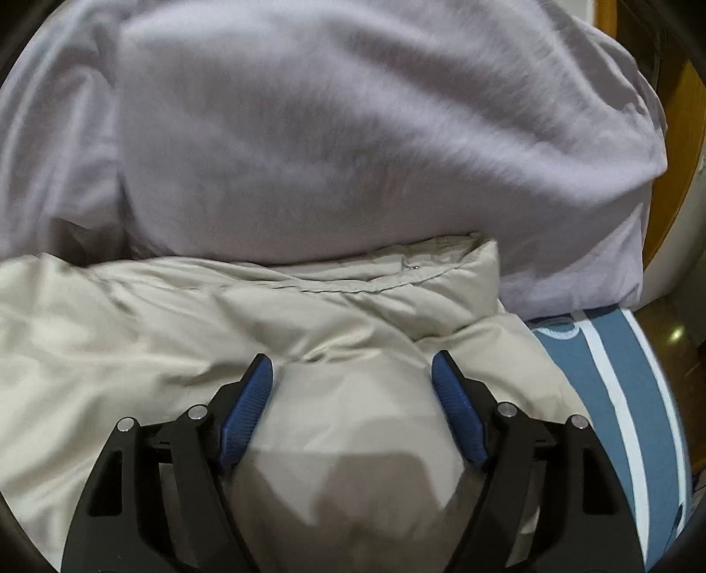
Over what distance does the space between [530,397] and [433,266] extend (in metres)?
0.07

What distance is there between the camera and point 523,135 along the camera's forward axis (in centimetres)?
9.7

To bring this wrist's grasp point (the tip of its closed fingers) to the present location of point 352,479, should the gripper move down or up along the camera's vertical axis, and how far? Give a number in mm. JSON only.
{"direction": "down", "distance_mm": 20}

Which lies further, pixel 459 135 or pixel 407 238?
pixel 407 238

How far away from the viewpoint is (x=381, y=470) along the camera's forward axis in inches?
2.67

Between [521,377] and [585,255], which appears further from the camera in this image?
[585,255]

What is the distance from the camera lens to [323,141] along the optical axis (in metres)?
0.09

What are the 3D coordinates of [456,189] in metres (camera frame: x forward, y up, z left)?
(0.104, 0.041, -0.044)

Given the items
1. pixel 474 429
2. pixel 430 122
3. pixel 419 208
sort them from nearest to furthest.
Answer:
pixel 474 429 → pixel 430 122 → pixel 419 208

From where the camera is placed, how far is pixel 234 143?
0.09 m

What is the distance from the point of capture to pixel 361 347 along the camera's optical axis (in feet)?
0.35

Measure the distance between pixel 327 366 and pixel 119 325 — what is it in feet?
0.37

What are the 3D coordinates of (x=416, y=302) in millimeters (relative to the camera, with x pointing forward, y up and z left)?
(113, -6, -27)

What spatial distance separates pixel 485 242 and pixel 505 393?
0.235 ft

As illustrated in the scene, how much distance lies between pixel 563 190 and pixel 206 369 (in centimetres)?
20.1

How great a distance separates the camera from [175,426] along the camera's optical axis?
0.06 m

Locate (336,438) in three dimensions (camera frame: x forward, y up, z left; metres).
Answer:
(0.078, -0.049, 0.005)

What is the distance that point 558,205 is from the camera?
0.12 meters

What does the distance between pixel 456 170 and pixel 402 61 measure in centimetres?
5.0

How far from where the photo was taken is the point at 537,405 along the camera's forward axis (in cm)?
8.4

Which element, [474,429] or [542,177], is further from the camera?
[542,177]

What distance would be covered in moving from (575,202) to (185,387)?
22.7 cm

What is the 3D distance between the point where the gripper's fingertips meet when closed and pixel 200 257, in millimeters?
102

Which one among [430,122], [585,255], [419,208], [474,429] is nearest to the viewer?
[474,429]

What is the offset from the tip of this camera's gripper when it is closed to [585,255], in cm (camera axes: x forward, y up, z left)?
(2.9, 6.2, -18.6)

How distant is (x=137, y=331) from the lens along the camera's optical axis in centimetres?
10.3

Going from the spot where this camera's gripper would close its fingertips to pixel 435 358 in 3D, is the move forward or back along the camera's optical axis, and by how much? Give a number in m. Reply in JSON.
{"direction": "back", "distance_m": 0.028}
